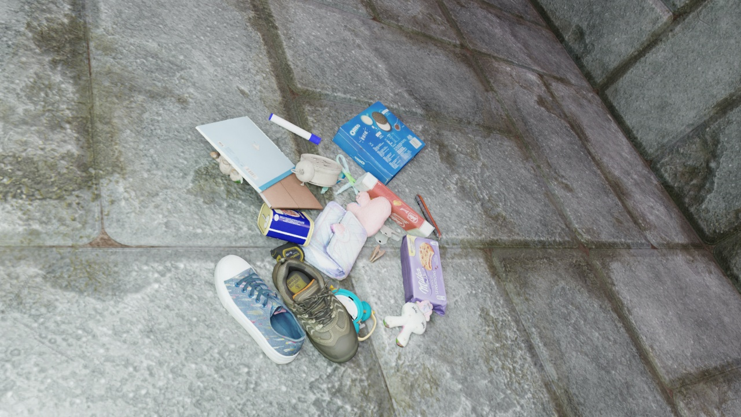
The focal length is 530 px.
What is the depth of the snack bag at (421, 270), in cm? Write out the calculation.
Opposite edges: (428, 239), (437, 314)
True size ≈ 18.1 cm
Apparent size = √((437 - 428)² + (314 - 239)²) = 76 px
Depth = focal length × true size / apparent size = 530 × 18.1 / 76 = 126.2 cm
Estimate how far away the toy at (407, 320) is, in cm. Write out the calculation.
Opposite edges: (388, 327), (428, 300)
True size ≈ 10.7 cm
Apparent size = √((428 - 388)² + (327 - 300)²) = 48 px
Depth = focal length × true size / apparent size = 530 × 10.7 / 48 = 118.1 cm
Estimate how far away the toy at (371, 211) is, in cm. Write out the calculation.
Opposite edges: (356, 196), (383, 224)
True size ≈ 9.4 cm
Apparent size = √((383 - 356)² + (224 - 196)²) = 39 px
Depth = focal length × true size / apparent size = 530 × 9.4 / 39 = 127.7 cm
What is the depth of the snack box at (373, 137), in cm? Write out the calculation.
Opposite edges: (352, 117), (404, 165)
True size ≈ 20.1 cm
Apparent size = √((404 - 352)² + (165 - 117)²) = 71 px
Depth = focal length × true size / apparent size = 530 × 20.1 / 71 = 150.0 cm
